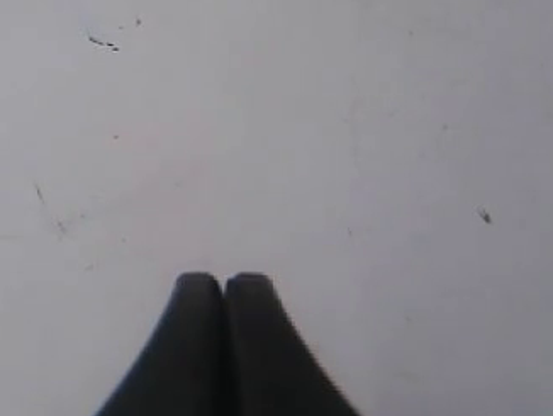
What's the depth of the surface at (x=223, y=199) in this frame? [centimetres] around 26.4 cm
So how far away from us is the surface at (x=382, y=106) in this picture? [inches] around 11.2 in
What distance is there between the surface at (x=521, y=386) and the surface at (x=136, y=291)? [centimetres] around 10.7 cm
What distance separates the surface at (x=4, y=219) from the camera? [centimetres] around 26.0 cm
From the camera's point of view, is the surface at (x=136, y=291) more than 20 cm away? yes
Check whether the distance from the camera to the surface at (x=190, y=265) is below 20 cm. no
